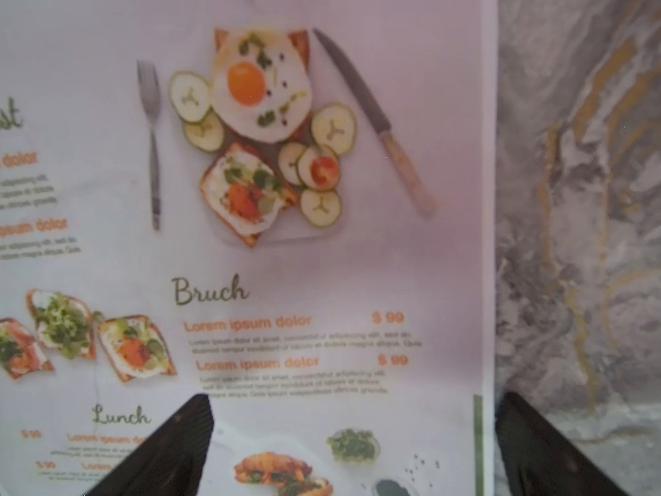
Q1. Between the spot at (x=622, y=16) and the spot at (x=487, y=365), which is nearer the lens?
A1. The spot at (x=622, y=16).

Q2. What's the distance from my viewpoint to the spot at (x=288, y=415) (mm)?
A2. Approximately 112 mm.

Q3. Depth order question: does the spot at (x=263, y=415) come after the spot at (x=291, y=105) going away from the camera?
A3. Yes.

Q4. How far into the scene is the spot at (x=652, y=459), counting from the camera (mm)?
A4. Approximately 93 mm.

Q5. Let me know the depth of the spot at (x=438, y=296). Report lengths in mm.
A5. Approximately 85 mm.

